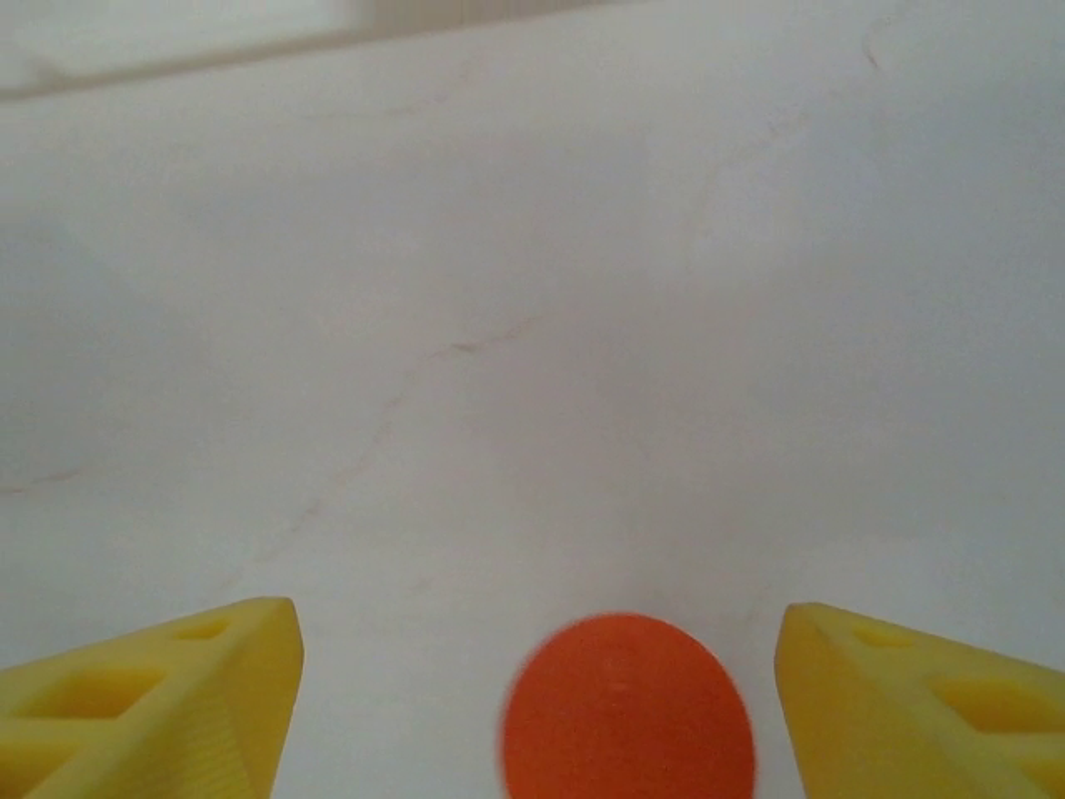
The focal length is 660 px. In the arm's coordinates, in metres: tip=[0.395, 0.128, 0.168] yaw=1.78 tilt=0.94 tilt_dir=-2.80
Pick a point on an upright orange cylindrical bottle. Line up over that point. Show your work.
Upright orange cylindrical bottle: at (628, 706)
Going straight down, the gripper lands at: (574, 660)
Error right in the image ~ 0.010 m
Error up in the image ~ -0.008 m
Image right, in the arm's axes = (cos(yaw), sin(yaw)) = (cos(1.78), sin(1.78)) = (-0.208, 0.978)
Image up, in the arm's axes = (-sin(yaw), cos(yaw)) = (-0.978, -0.208)
Move = error right * image right + error up * image up = 0.010 * (-0.208, 0.978) + (-0.008) * (-0.978, -0.208) = (0.006, 0.011) m
New position = tip + move = (0.395, 0.128) + (0.006, 0.011) = (0.401, 0.139) m
Distance to move = sqrt(0.006**2 + 0.011**2) = 0.013 m
Lined up to begin with (within 0.02 m)? 0.013 < 0.02, so yes
